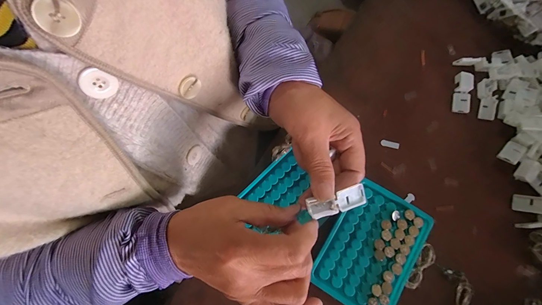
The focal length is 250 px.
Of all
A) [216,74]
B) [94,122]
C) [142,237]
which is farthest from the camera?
[216,74]

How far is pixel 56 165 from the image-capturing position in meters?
0.179

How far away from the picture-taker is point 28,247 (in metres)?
0.208

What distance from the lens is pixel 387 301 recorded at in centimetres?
27.0

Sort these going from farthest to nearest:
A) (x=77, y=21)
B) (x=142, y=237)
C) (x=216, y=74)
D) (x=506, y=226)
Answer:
(x=506, y=226) > (x=216, y=74) > (x=142, y=237) > (x=77, y=21)

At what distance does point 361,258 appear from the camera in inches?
11.24

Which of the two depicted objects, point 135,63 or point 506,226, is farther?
point 506,226

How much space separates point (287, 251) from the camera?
0.177 meters

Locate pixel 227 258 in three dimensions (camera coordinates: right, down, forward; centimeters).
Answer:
(-3.1, 7.6, 18.1)

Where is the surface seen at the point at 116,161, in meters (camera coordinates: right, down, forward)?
(-0.127, 0.007, 0.206)

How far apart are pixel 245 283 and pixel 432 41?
40.9cm

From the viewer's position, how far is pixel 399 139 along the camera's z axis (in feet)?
1.089

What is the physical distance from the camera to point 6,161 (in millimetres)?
158

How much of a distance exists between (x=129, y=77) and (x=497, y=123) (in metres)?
0.440

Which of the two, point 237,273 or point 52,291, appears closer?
point 237,273

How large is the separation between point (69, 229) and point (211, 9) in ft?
0.788

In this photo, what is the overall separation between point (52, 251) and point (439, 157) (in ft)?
1.436

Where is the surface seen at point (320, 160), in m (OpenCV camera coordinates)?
(0.044, 0.007, 0.227)

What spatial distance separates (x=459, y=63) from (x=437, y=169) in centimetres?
15.5

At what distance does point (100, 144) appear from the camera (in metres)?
0.195

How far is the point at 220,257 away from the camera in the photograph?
18.3cm

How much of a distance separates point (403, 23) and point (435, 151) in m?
0.199

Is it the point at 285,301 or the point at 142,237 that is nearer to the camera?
the point at 285,301
